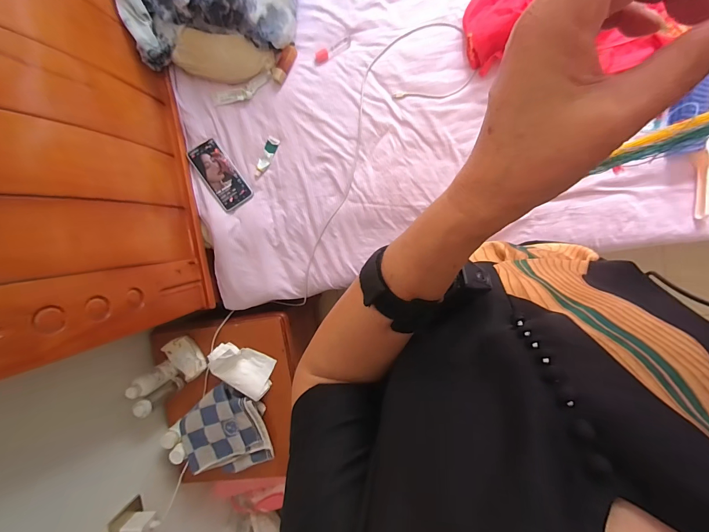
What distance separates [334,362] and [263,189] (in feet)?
1.994

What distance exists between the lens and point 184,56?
0.704 m

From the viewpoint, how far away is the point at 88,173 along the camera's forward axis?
1.936ft

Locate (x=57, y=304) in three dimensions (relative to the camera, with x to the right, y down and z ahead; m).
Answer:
(-0.433, 0.055, 0.472)

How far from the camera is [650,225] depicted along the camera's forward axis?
2.289ft

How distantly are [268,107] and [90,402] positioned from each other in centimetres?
76.6

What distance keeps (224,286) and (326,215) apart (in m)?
0.303

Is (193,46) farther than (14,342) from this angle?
Yes

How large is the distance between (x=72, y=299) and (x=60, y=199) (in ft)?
0.592

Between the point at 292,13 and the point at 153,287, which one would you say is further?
the point at 292,13

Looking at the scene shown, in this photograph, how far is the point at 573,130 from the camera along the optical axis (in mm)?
133

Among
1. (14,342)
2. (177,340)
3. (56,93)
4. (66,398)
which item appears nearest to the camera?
(14,342)

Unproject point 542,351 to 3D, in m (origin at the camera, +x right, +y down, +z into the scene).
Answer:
(0.120, 0.055, 0.208)

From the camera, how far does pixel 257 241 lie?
77.7 cm

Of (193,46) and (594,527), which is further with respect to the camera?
(193,46)

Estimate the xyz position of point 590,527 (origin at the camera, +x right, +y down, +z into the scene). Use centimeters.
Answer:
(10.4, 11.5, 14.3)

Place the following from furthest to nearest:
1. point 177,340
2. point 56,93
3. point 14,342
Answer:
point 177,340, point 56,93, point 14,342

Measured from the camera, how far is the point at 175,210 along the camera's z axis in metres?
0.732

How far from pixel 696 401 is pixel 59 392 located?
87.2 centimetres

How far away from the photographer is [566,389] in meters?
0.172

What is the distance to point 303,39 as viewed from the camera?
2.381ft

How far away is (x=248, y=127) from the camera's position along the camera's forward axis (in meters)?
0.761

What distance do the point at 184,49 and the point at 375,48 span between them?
16.08 inches
